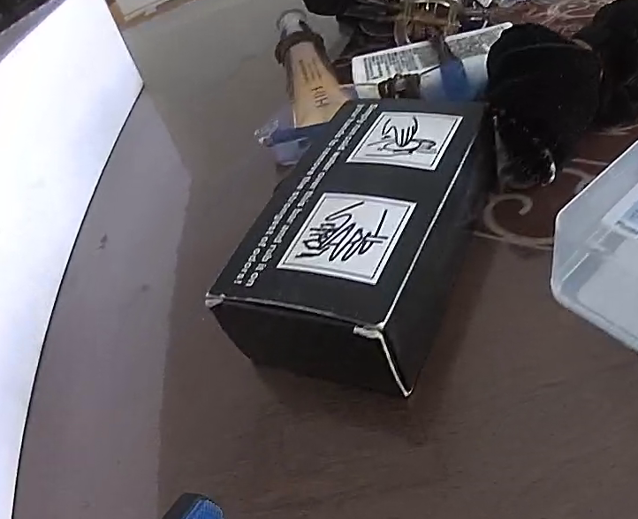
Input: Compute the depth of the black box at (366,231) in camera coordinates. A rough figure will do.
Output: 149 mm
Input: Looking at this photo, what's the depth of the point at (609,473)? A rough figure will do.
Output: 113 mm
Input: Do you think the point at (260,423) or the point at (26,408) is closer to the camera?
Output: the point at (260,423)
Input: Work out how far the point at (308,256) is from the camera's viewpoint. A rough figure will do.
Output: 149 mm
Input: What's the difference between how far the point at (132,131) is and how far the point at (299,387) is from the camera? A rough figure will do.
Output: 181 mm
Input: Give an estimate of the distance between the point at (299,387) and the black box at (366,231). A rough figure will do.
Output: 53 mm
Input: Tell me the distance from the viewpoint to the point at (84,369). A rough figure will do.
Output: 204 mm
